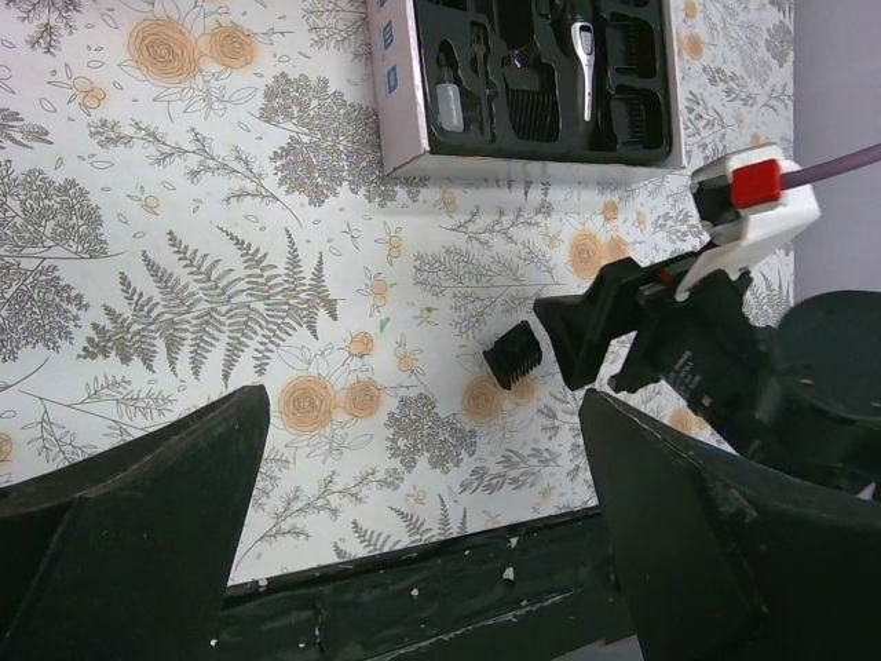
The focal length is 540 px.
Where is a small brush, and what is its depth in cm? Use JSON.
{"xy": [515, 354], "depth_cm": 44.5}
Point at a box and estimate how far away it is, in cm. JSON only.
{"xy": [525, 134], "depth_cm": 40.1}
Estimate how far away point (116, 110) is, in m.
0.313
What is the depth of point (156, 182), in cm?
32.3
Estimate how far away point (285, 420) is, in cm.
36.3
